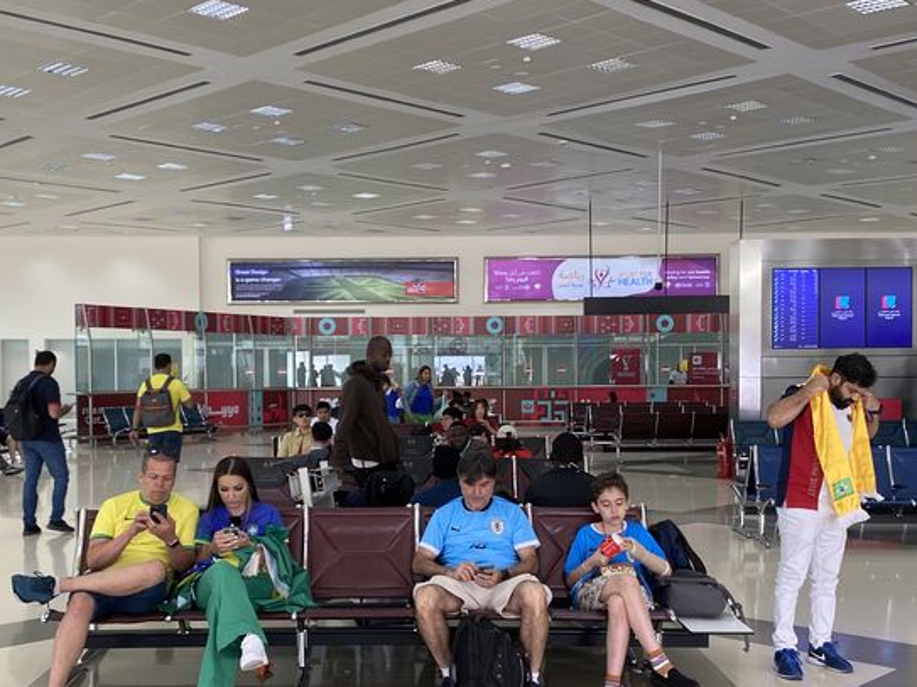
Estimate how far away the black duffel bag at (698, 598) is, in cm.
489.5
